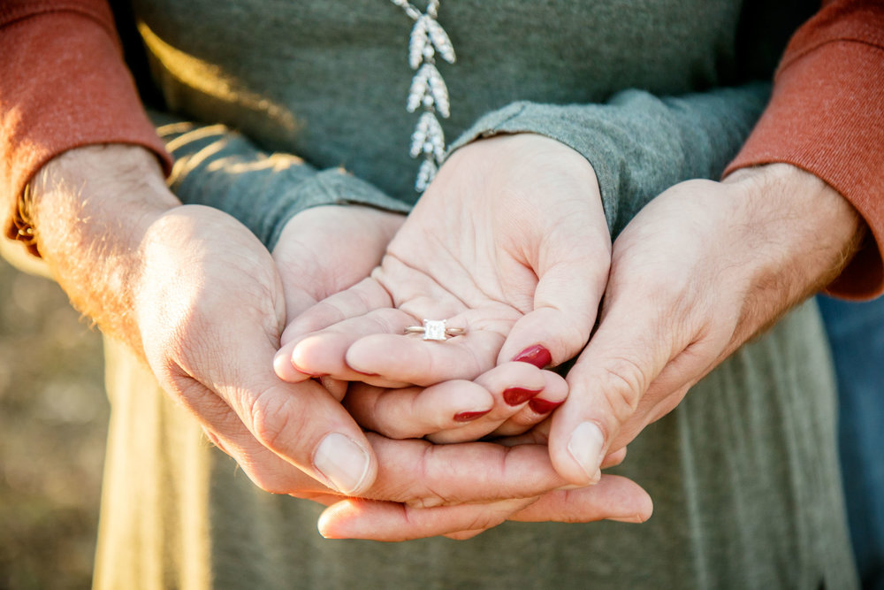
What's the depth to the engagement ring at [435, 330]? about 28.2 cm
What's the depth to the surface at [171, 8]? about 34.6 cm
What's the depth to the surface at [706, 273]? about 26.9 cm
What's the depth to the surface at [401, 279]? about 31.6 cm
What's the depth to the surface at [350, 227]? about 33.0 cm
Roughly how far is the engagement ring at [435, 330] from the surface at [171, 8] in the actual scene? about 18.7 cm
